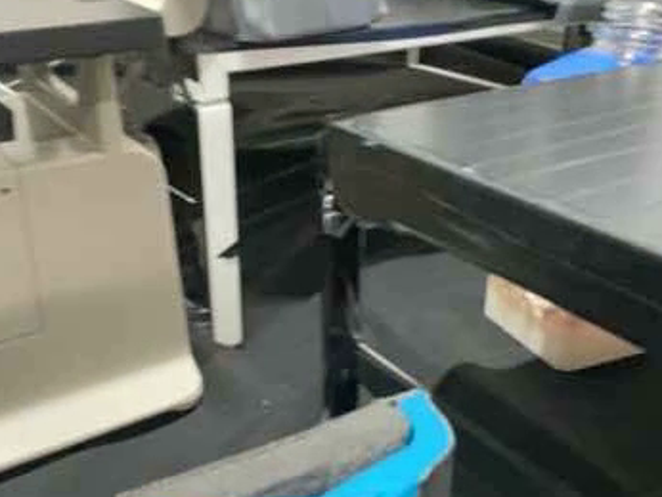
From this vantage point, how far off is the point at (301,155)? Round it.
The depth is 29 in.
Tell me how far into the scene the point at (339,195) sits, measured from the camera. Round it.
11 in or so.
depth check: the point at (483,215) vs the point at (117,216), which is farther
The point at (117,216) is further.
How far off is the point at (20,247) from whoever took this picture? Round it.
That's 13 in.
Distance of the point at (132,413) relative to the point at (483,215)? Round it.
Roughly 8 in in a straight line.
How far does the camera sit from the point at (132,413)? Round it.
15 in or so.
